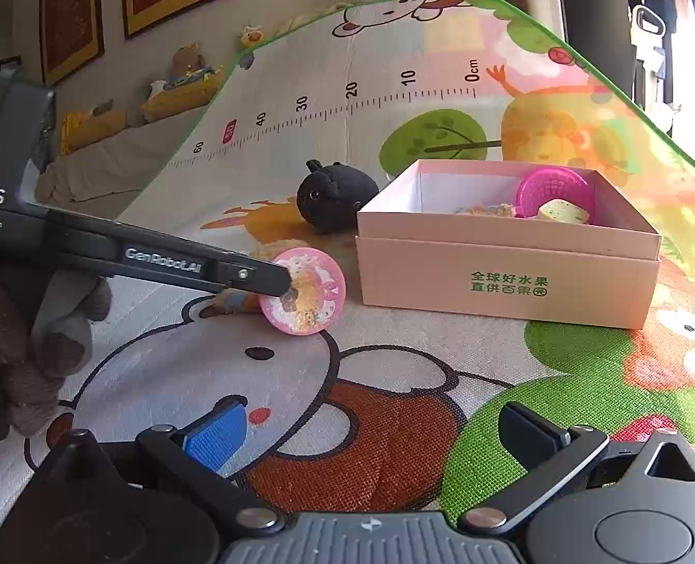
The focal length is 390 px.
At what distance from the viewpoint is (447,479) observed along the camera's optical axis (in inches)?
5.62

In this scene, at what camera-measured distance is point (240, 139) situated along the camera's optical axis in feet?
2.39

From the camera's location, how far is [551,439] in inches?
3.33

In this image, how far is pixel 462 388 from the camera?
191mm

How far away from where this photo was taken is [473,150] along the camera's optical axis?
512mm

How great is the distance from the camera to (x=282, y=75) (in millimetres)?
709

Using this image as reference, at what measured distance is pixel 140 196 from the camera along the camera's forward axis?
795 mm

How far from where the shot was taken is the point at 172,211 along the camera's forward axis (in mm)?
725

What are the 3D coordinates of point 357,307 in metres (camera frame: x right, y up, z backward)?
(0.007, -0.018, -0.275)

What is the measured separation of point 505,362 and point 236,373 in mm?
160

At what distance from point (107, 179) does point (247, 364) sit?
1.80 m

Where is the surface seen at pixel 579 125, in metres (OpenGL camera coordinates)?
(0.324, 0.231, -0.450)

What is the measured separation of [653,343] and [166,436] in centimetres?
26.5

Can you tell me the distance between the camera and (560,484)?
59mm

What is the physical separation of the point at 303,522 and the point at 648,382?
211 millimetres

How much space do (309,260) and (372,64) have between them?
513mm

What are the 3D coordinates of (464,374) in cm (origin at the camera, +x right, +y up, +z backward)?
(6.4, -5.0, -20.0)

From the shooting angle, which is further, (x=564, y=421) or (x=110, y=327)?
(x=110, y=327)

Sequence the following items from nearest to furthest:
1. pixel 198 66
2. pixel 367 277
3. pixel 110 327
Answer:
pixel 367 277 → pixel 110 327 → pixel 198 66

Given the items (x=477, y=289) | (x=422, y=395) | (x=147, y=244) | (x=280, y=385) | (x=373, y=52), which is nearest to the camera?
(x=147, y=244)

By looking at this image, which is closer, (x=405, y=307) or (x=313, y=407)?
(x=313, y=407)

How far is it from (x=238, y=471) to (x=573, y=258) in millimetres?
216

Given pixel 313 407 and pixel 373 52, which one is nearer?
pixel 313 407
